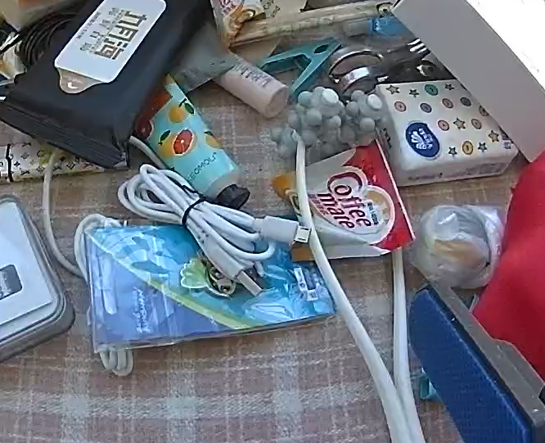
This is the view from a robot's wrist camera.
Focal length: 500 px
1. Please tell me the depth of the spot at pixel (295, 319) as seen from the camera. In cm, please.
around 21.8 centimeters
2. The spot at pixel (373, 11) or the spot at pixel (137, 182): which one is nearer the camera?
the spot at pixel (137, 182)
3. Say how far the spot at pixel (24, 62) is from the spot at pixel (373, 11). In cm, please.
around 20.8 centimeters
